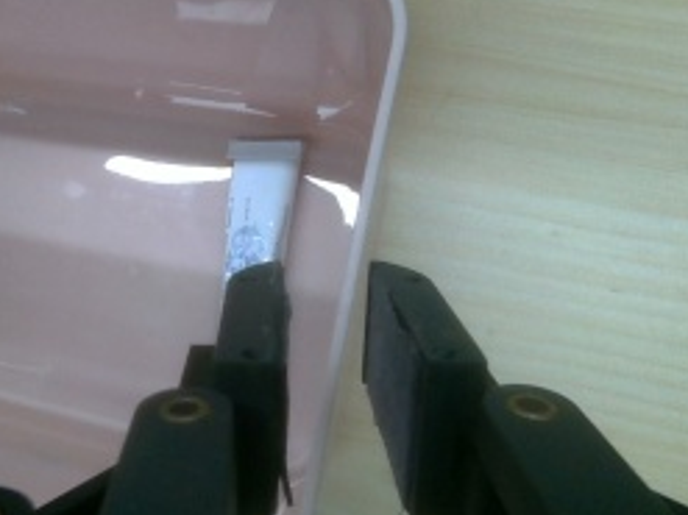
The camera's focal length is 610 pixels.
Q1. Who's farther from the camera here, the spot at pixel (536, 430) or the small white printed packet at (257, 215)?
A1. small white printed packet at (257, 215)

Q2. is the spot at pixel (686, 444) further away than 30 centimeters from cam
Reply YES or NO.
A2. NO

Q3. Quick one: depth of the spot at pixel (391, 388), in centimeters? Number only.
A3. 9.0

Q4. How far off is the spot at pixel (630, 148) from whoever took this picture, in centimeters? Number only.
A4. 25.8

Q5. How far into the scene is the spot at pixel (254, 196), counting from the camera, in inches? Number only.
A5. 9.8

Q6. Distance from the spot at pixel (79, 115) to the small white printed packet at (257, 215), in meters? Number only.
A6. 0.101

